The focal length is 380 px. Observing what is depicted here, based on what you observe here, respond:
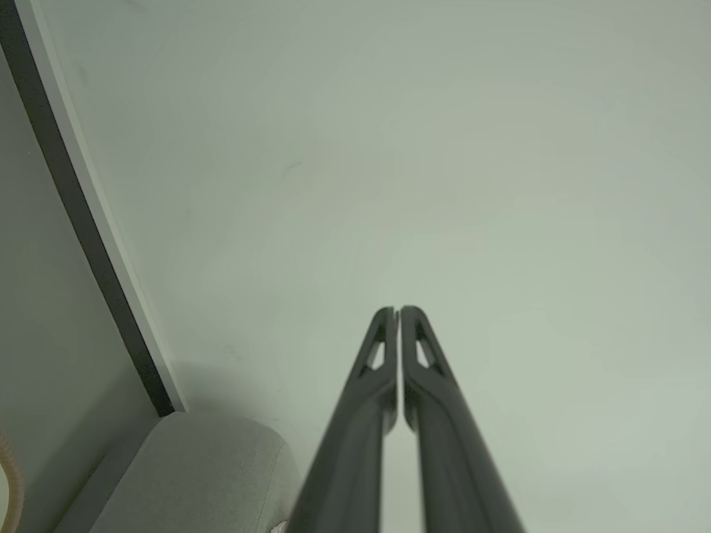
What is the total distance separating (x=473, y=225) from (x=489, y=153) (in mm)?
113

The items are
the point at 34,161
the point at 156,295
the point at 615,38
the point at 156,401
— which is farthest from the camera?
the point at 156,401

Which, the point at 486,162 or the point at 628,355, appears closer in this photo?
the point at 486,162

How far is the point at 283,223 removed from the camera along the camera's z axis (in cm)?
63.4

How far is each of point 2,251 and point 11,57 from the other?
10.44 inches

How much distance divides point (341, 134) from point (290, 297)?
299 mm

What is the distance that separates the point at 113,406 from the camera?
2.436ft

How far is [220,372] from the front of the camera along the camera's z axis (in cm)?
81.1

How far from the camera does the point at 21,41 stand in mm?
533

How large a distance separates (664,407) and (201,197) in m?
0.980

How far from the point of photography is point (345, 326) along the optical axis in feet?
2.373

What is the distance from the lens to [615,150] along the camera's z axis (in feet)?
1.704

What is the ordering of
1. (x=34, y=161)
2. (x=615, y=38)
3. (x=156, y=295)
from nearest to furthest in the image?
(x=615, y=38)
(x=34, y=161)
(x=156, y=295)

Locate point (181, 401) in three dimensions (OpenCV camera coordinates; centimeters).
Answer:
(-38.4, 29.8, 85.5)

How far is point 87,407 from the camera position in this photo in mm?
675

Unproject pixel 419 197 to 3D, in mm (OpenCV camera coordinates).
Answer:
(98, -106, 590)

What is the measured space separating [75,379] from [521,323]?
777 millimetres

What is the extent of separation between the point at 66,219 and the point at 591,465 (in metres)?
1.180

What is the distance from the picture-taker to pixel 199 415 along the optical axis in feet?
2.352

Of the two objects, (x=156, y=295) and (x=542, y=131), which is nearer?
(x=542, y=131)

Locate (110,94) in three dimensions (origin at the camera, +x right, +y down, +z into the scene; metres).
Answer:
(-0.345, -0.242, 0.568)

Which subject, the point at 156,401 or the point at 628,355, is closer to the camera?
the point at 628,355

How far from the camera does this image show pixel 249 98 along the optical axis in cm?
54.9
